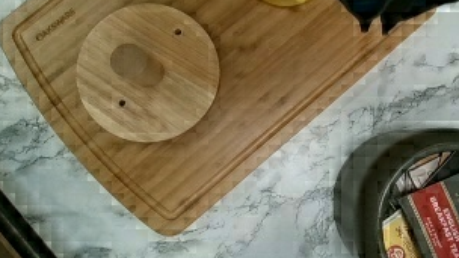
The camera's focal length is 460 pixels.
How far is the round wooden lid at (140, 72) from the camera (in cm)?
45.7
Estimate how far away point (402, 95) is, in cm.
53.3
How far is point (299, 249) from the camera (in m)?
0.514
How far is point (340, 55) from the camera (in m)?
0.513
